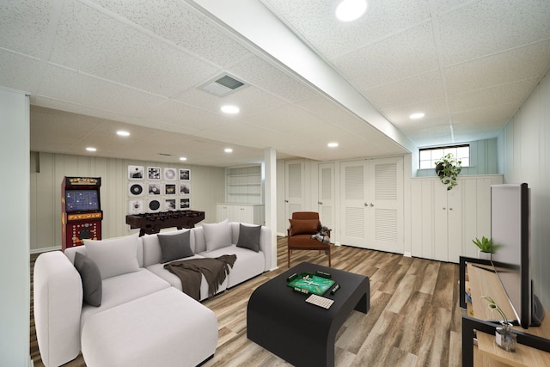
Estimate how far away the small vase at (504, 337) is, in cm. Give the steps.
Opposite edges: (508, 323), (508, 351)
Actual size ≈ 15.1 cm
Apparent size = 351 - 323 = 28 px
Focal length ≈ 220 px
Distance = focal length × actual size / apparent size = 220 × 15.1 / 28 = 118.6 cm
